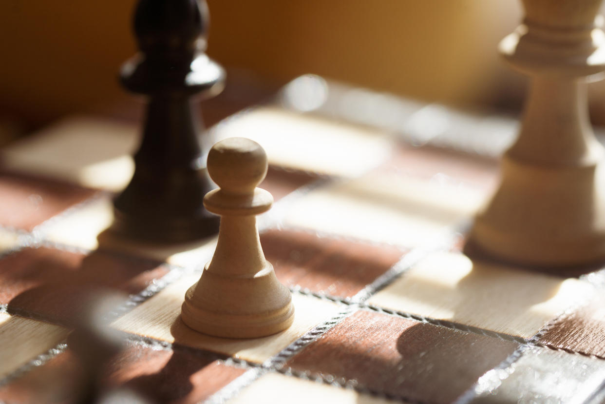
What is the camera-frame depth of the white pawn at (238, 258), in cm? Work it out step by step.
Edges: (255, 141), (221, 337)
True size across the line of sight ≈ 4.1 cm
Size in pixels = sqrt((255 - 221)^2 + (337 - 141)^2) = 199 px
Focal length ≈ 2020 px
Distance from the camera = focal length * true size / size in pixels = 2020 * 4.1 / 199 = 41.6 cm
